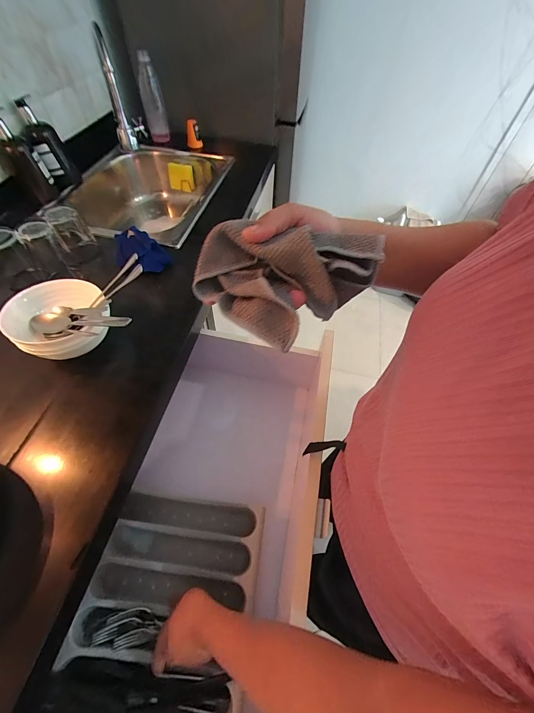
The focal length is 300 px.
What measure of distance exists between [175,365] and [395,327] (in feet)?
4.030

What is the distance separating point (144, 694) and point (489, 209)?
6.446 feet

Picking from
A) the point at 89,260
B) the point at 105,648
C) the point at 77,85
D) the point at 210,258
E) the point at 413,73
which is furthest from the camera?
the point at 413,73

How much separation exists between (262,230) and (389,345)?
1384 millimetres

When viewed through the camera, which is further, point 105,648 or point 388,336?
point 388,336

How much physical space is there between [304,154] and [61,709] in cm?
146.6

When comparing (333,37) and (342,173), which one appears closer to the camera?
(333,37)

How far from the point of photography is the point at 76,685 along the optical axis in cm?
40.5

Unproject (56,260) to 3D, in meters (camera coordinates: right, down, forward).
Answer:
(-0.415, -0.189, 0.585)

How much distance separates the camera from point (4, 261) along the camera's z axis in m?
0.605

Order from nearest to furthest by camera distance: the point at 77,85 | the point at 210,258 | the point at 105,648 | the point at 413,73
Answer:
1. the point at 210,258
2. the point at 105,648
3. the point at 77,85
4. the point at 413,73

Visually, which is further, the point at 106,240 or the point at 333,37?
the point at 333,37

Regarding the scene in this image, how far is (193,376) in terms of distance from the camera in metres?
0.751

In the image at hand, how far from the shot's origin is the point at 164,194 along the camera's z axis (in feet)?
3.246

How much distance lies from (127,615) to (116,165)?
3.625 feet

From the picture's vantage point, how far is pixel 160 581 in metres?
0.523

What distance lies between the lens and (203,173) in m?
0.974

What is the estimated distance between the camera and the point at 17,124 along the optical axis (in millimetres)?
674

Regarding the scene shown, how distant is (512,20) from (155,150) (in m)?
1.270

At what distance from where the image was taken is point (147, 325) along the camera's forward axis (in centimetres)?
54.4

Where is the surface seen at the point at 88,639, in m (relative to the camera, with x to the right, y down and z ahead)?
(-0.264, 0.418, 0.439)

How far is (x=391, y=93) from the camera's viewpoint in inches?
47.91

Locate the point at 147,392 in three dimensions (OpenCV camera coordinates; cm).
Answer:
(-20.1, 6.0, 49.7)
